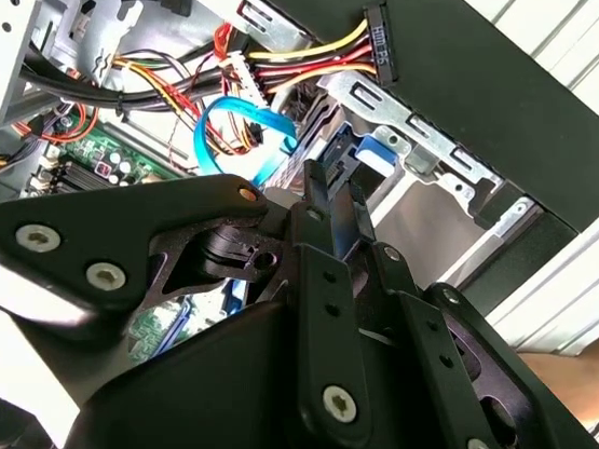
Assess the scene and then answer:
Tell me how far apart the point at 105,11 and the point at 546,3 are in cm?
28.5

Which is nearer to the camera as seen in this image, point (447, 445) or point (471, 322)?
point (447, 445)

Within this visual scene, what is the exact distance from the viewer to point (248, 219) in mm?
114

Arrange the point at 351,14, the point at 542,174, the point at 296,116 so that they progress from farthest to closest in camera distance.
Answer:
the point at 296,116 > the point at 542,174 > the point at 351,14

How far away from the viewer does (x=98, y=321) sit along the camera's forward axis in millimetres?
66

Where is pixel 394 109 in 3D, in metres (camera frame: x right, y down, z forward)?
(0.035, -0.042, 0.156)

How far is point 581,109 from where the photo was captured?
150 millimetres

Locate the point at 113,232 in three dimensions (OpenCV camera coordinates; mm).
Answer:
(-35, 2, 79)

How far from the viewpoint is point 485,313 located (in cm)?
19.0

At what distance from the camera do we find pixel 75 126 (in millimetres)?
308

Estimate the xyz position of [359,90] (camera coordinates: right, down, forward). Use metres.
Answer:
(0.022, -0.048, 0.153)

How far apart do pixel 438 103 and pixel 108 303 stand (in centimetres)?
12.7

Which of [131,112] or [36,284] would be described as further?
[131,112]

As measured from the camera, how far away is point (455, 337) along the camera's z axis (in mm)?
115

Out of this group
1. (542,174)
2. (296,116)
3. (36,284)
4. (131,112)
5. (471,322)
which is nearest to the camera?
(36,284)

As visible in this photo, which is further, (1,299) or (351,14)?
(351,14)

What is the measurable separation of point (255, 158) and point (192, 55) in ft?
0.279

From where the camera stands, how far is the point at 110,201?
0.284 ft

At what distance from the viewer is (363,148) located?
0.560 ft

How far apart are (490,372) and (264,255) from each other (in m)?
0.065

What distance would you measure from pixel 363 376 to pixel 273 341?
0.018 metres

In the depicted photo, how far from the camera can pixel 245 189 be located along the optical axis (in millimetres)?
118

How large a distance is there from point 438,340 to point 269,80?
10.6cm
